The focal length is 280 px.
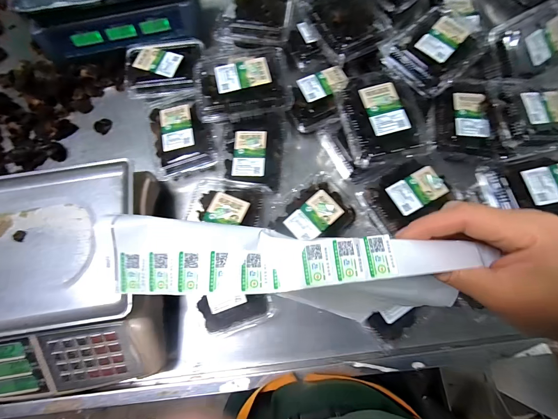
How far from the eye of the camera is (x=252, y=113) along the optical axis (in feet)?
1.676

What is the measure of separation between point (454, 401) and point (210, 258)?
4.033 ft

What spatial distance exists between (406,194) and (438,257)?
327 millimetres

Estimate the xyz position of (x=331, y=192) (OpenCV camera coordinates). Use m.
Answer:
(0.100, -0.032, 0.526)

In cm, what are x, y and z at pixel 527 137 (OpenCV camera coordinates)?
(40.2, -11.7, 44.8)

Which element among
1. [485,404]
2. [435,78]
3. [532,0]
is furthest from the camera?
[485,404]

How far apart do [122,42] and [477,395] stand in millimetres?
1555

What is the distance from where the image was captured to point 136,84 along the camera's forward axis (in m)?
0.579

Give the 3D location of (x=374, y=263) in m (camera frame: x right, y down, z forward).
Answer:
(0.059, 0.034, 0.171)

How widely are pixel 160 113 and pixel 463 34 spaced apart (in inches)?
22.81

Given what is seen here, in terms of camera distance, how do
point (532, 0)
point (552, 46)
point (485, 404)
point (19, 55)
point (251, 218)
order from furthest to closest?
point (485, 404), point (19, 55), point (532, 0), point (552, 46), point (251, 218)

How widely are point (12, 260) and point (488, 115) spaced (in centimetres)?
82.3

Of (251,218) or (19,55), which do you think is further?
(19,55)

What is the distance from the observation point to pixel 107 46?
24.85 inches

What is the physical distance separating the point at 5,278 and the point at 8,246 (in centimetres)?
4.8

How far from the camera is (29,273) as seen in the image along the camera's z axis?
0.409 m

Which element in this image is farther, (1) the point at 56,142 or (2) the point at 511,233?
(1) the point at 56,142

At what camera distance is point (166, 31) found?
0.611m

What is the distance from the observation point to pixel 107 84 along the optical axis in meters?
0.635

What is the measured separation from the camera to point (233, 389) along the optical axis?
1.394 ft

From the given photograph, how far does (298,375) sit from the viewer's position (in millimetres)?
423

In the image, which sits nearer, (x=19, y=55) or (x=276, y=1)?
(x=276, y=1)

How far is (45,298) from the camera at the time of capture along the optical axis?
0.398 meters
